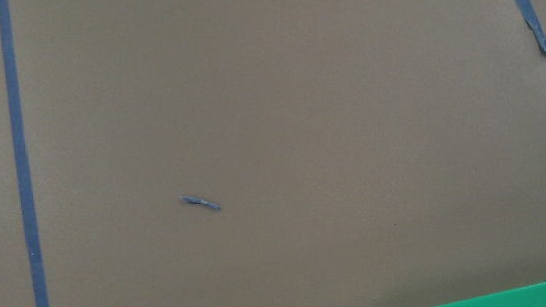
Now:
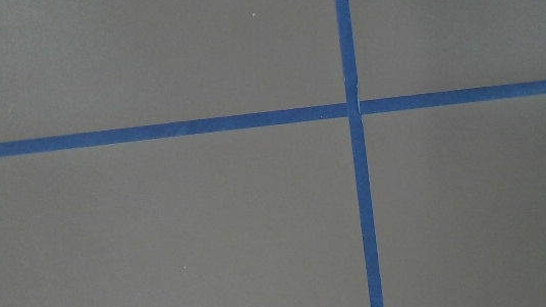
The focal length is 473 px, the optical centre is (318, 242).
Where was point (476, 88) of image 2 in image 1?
out of view
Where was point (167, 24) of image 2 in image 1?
out of view
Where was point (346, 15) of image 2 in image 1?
out of view
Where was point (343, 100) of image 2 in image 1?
out of view
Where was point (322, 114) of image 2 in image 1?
out of view
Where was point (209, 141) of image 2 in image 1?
out of view
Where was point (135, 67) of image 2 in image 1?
out of view
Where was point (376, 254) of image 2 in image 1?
out of view
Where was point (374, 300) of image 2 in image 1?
out of view
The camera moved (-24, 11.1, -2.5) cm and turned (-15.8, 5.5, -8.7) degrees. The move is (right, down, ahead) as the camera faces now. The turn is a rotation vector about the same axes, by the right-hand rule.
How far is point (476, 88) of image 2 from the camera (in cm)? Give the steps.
Same point in image 1: out of view, so can't triangulate
Depth by eye ≈ 34.5 cm
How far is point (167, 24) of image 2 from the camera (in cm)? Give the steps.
Same point in image 1: out of view, so can't triangulate
Depth by eye ≈ 33.6 cm
